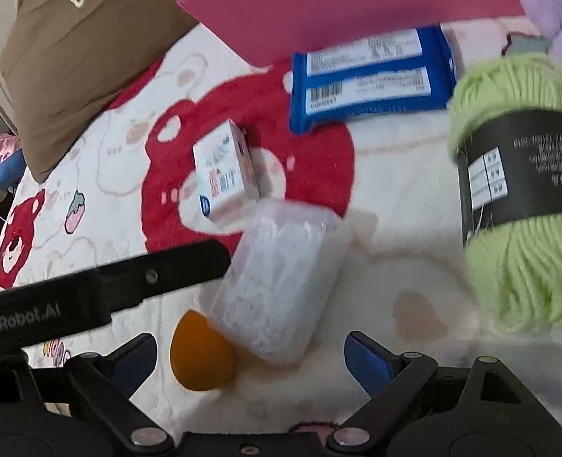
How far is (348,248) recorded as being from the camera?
0.199 m

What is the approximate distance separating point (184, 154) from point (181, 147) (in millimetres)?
14

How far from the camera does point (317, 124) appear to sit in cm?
25.3

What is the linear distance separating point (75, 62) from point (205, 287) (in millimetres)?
474

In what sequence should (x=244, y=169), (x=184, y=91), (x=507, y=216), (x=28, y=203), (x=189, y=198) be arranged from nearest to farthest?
(x=507, y=216), (x=244, y=169), (x=189, y=198), (x=184, y=91), (x=28, y=203)

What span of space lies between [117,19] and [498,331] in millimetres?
556

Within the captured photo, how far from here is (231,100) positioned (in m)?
0.316

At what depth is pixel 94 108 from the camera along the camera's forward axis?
500mm

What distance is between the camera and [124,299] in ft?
0.373

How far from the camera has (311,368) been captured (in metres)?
0.178

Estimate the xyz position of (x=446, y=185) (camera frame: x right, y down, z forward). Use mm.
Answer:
(95, -26, 180)

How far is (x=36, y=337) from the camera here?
0.080 m

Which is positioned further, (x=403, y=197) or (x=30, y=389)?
(x=403, y=197)

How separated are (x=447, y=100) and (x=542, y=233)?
12.7 centimetres

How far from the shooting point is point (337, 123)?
9.56 inches

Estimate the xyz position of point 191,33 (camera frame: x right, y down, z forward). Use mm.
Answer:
(-118, -280, 418)

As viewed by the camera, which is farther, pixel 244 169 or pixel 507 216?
pixel 244 169
